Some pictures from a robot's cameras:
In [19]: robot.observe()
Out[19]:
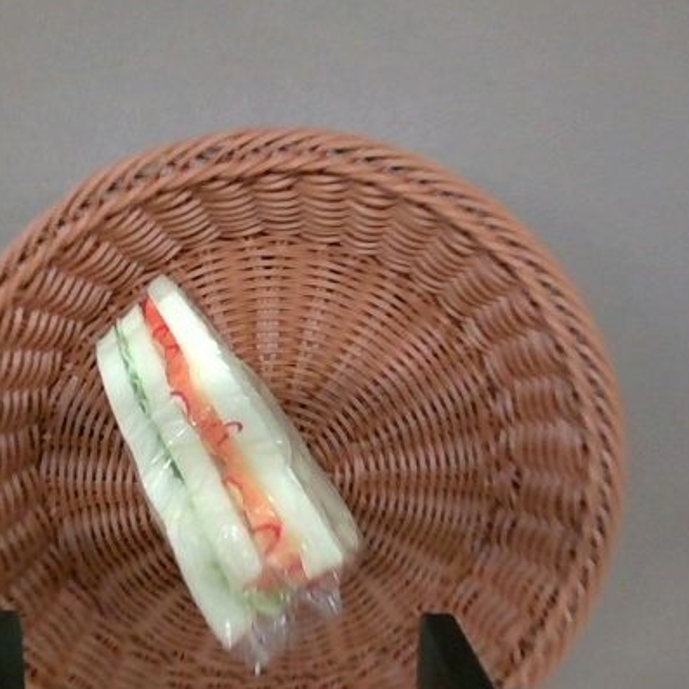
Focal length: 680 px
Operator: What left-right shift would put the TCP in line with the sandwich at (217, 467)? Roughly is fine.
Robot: Maybe 7 mm to the left.
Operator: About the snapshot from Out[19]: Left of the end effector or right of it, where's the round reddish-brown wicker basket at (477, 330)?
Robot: For the round reddish-brown wicker basket at (477, 330), it's right.
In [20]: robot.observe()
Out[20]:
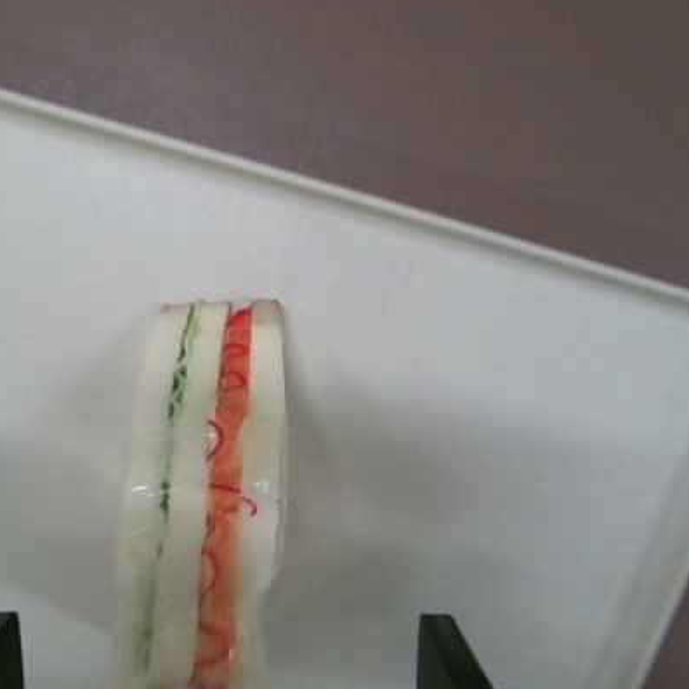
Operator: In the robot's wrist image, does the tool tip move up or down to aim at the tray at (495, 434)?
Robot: Up, toward the tray at (495, 434).
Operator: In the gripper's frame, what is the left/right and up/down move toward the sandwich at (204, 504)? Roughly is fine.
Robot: Go 10 mm to the left and 15 mm up.
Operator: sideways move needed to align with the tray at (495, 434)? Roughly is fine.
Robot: Maybe 102 mm to the right.
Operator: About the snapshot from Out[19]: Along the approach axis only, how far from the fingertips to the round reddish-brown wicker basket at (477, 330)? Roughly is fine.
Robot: Approx. 154 mm.
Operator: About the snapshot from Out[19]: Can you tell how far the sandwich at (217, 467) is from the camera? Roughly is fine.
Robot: 228 mm or so.
